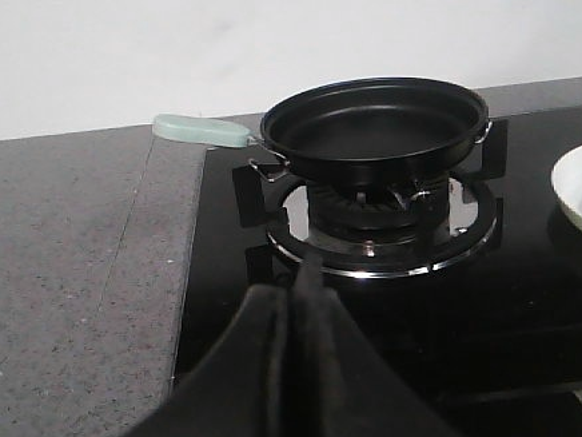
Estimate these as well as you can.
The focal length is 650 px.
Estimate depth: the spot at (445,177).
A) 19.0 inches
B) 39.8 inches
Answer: A) 19.0 inches
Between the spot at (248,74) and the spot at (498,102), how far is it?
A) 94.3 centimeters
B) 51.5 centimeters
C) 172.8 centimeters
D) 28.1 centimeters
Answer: D) 28.1 centimeters
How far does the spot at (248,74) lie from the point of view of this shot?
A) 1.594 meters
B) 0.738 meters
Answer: B) 0.738 meters
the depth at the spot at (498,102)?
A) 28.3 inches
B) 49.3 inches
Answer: A) 28.3 inches
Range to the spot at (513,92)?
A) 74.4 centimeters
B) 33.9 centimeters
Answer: A) 74.4 centimeters
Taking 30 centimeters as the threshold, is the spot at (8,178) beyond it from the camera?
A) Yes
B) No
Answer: A) Yes
